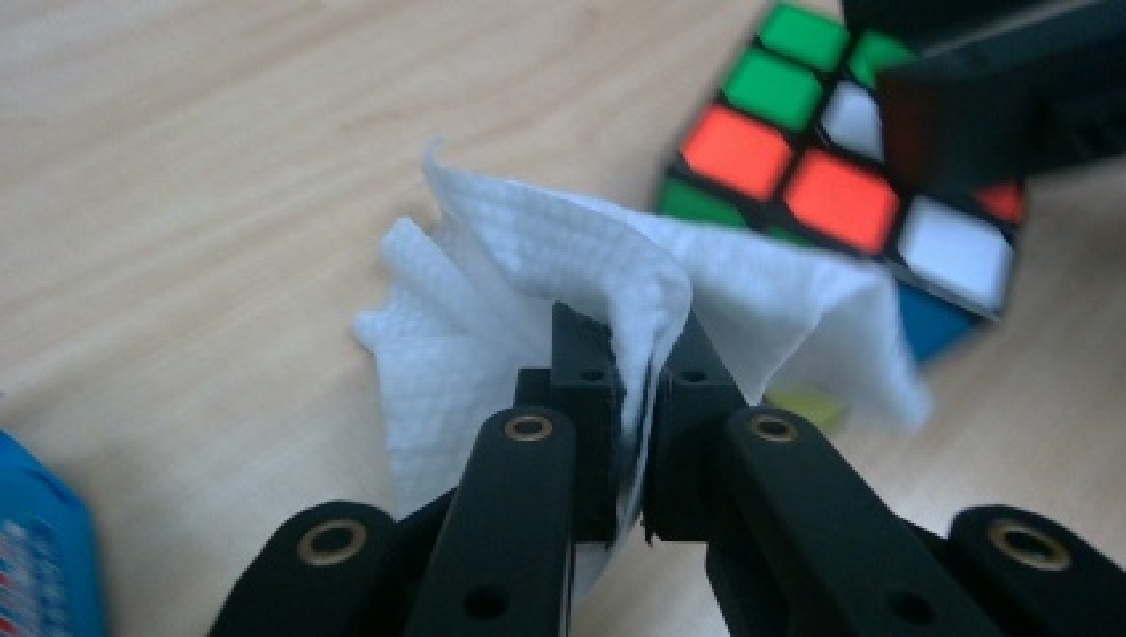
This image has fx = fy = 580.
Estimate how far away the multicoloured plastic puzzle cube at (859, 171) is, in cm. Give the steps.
True span ~ 5.4 cm
Endpoints: (720, 91), (1012, 259)
Span in pixels = sqrt((1012 - 720)**2 + (259 - 91)**2) = 337 px
Depth = focal length * true span / span in pixels = 580 * 5.4 / 337 = 9.3 cm
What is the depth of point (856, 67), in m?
0.108
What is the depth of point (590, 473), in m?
0.075
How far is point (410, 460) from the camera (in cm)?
10.9
